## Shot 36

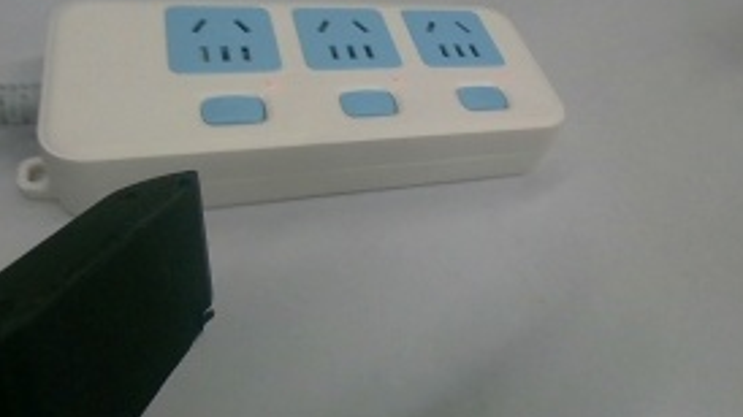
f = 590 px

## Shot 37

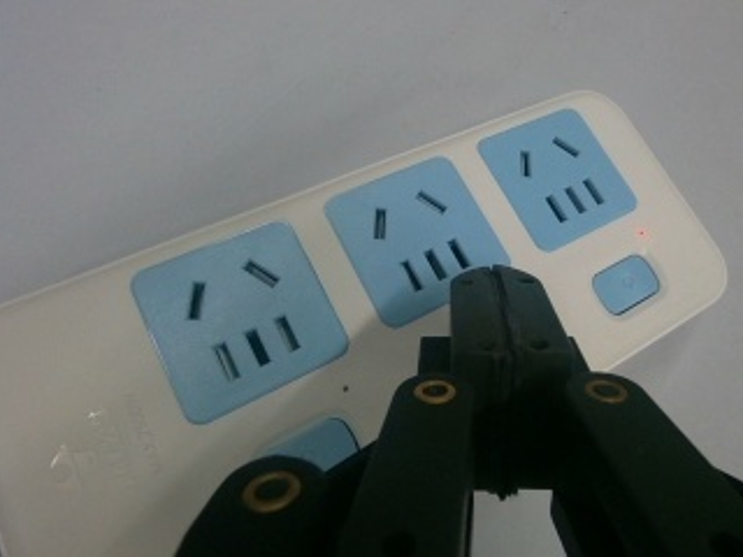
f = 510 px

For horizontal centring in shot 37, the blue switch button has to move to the left.
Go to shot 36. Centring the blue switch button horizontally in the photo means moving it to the right.
